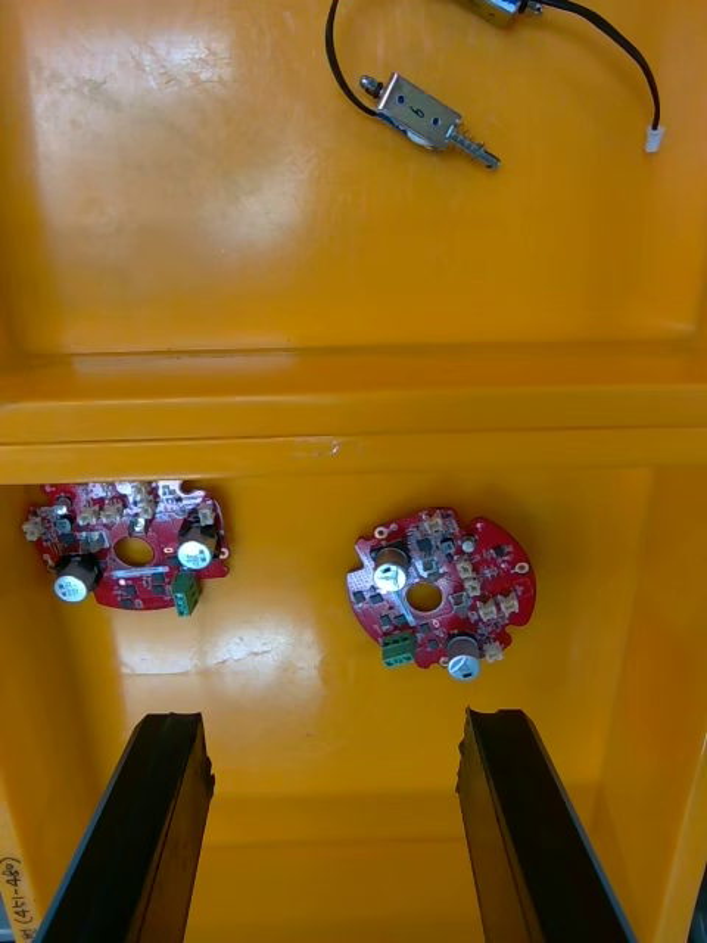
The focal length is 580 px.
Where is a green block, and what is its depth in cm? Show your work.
Position in the image: (398, 650)
Edges: (382, 649), (416, 649)
Span in the image = 416 - 382 = 34 px
Actual span ≈ 1.7 cm
Distance = focal length × actual span / span in the image = 580 × 1.7 / 34 = 29.0 cm
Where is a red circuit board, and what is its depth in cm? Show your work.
Position in the image: (497, 584)
Edges: (349, 597), (533, 576)
Span in the image = √((533 - 349)² + (597 - 576)²) = 185 px
Actual span ≈ 9.1 cm
Distance = focal length × actual span / span in the image = 580 × 9.1 / 185 = 28.5 cm
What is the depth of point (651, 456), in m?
0.204
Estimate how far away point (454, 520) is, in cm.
27.2
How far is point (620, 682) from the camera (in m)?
0.315
